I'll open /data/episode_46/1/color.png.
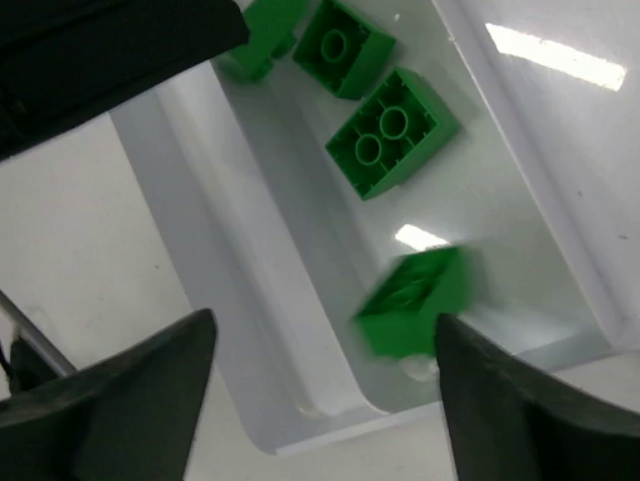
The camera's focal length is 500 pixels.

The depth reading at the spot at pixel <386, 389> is 22.6 cm.
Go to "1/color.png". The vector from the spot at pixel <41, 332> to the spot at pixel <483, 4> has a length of 48.6 cm.
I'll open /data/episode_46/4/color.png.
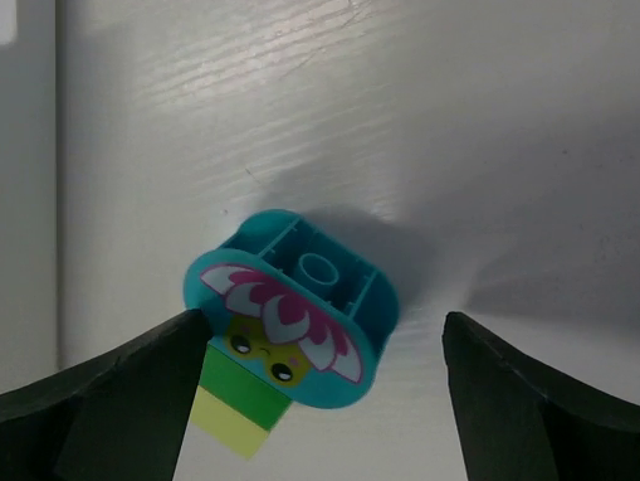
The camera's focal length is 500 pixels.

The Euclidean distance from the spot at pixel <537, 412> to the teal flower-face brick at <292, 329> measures 7.7 cm.
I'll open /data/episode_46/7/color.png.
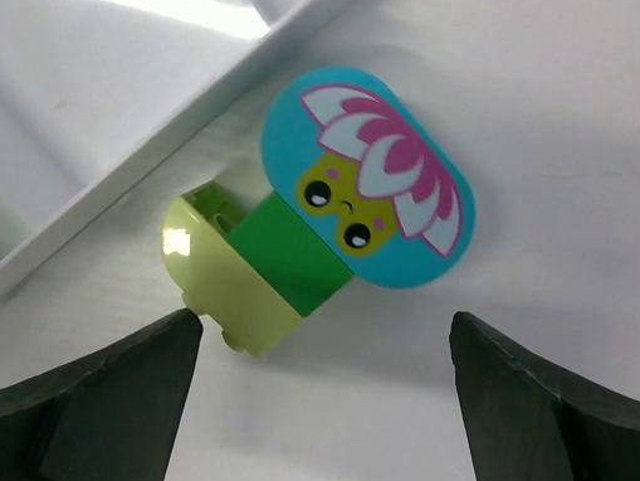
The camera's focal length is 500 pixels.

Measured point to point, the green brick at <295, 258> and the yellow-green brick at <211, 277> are 2.4 cm apart.
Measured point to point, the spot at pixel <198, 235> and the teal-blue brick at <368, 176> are 4.8 cm apart.
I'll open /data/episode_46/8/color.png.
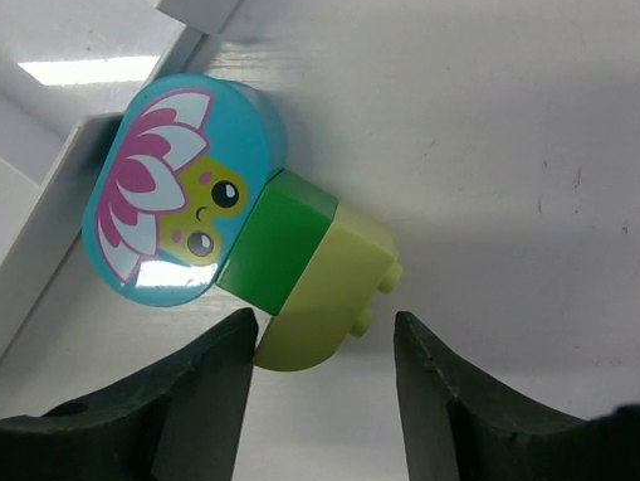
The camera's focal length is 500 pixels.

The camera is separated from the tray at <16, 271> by 13.9 cm.
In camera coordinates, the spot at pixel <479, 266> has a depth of 15.8 cm.
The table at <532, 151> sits 14.7 cm from the camera.
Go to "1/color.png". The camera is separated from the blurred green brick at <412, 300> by 18.5 cm.
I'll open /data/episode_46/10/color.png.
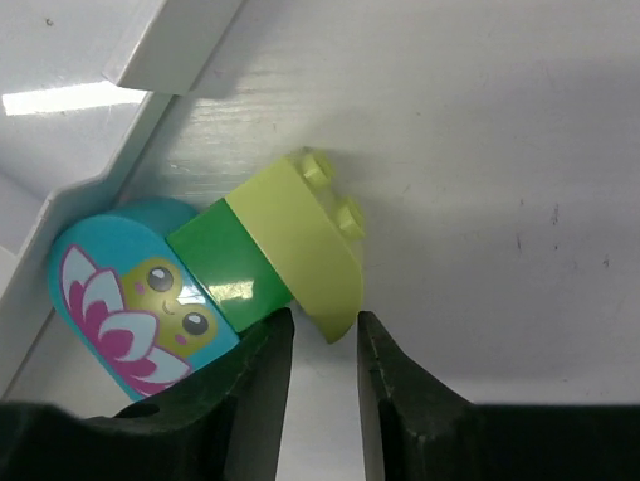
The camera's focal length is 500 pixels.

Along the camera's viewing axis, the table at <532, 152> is 14.4 cm out.
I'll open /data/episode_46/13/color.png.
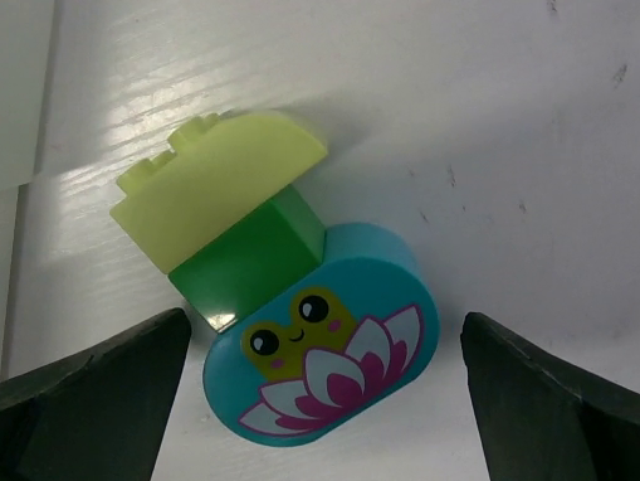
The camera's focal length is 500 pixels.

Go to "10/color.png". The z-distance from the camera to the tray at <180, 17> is 11.3 cm.
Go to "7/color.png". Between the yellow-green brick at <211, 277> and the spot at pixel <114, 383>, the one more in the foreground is the spot at pixel <114, 383>.
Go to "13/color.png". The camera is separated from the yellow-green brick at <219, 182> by 11.3 cm.
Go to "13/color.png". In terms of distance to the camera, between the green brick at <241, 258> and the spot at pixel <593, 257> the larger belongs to the spot at pixel <593, 257>.
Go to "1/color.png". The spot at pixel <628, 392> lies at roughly 18.6 cm from the camera.
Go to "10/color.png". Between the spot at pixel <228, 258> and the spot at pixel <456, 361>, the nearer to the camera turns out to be the spot at pixel <228, 258>.
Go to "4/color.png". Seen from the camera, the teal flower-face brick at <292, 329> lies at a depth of 14.0 cm.
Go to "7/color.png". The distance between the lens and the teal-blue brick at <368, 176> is 12.4 cm.
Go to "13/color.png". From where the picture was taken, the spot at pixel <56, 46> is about 13.1 cm away.
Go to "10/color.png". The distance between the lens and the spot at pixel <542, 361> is 15.9 cm.
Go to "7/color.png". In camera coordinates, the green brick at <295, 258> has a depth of 13.3 cm.
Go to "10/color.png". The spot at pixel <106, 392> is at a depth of 17.5 cm.
